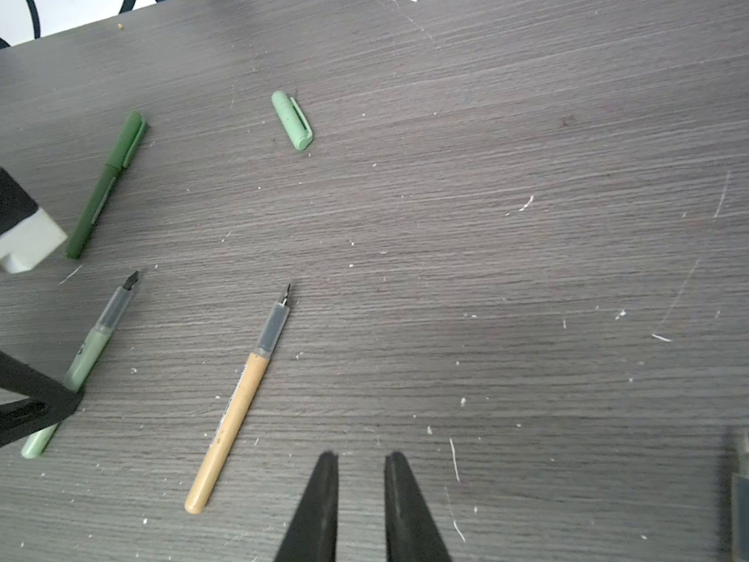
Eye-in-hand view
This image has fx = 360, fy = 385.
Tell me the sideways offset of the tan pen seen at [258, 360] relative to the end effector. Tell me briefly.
Maybe 5.9cm left.
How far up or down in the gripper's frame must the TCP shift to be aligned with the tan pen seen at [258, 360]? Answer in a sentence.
You'd move 5.5cm down.
